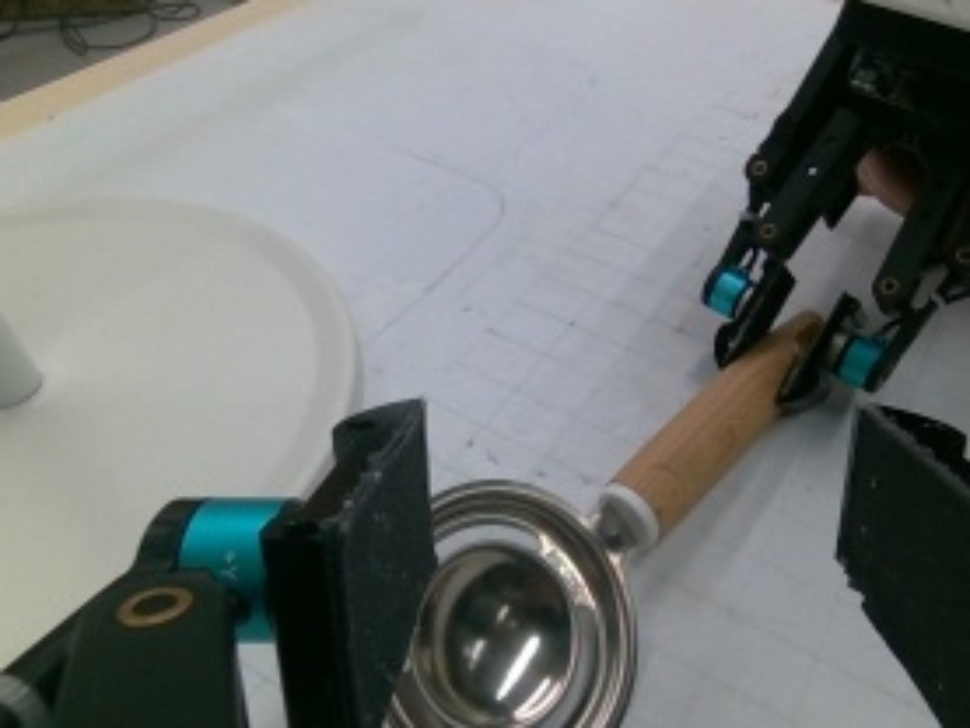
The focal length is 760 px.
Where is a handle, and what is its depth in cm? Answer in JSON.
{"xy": [691, 453], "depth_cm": 21.6}
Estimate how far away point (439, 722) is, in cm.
17.4
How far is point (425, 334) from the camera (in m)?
0.274
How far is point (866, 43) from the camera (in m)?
0.205
